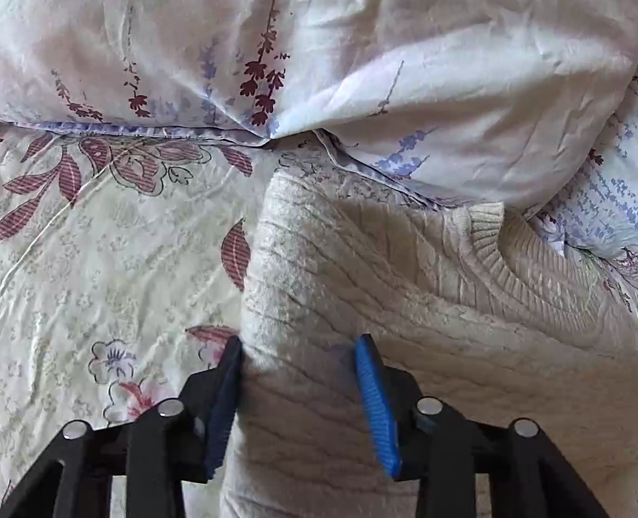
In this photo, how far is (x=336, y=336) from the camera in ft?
0.408

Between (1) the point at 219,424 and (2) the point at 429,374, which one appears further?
(2) the point at 429,374

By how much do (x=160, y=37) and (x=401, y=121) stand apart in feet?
0.404

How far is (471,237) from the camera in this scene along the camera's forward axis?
0.660 feet

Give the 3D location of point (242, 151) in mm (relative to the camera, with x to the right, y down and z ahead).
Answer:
(-44, -63, 183)

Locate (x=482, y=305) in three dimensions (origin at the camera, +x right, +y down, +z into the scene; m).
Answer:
(0.101, 0.028, 0.186)

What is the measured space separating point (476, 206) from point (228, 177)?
0.506 ft

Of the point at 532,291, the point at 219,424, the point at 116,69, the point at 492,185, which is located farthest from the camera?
the point at 532,291

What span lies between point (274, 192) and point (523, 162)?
0.488 ft

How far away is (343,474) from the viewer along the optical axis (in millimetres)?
101

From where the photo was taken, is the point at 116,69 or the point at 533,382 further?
the point at 533,382

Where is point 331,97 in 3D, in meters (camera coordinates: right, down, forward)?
(0.007, -0.075, 0.142)

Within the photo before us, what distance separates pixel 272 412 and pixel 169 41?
0.154 meters

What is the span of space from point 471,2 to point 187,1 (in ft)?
0.394

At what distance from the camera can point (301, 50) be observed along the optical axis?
12.6 centimetres

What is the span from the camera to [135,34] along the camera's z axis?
103mm

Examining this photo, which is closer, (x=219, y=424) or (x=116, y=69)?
(x=219, y=424)

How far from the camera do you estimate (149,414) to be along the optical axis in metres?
0.066

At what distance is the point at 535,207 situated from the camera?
0.219 metres

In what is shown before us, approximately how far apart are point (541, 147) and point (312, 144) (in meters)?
0.146

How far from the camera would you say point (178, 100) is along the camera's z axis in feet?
0.476

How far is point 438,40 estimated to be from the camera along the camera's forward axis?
11.7cm

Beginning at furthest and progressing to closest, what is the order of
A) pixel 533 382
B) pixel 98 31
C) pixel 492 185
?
pixel 492 185
pixel 533 382
pixel 98 31
